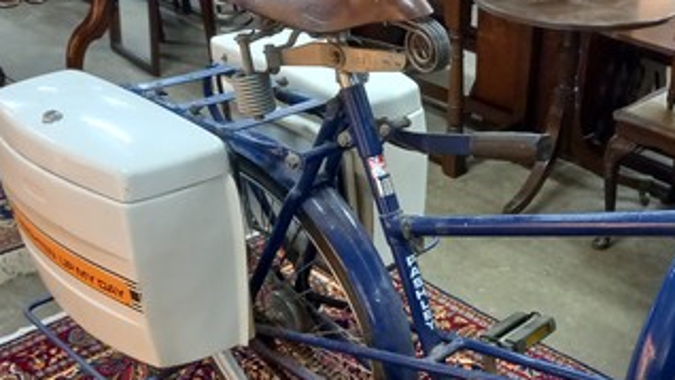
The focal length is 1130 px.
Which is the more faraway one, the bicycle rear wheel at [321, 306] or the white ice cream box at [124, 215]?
bicycle rear wheel
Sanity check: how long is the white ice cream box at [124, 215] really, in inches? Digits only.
19.6
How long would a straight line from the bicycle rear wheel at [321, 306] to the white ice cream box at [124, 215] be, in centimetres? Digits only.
48.3
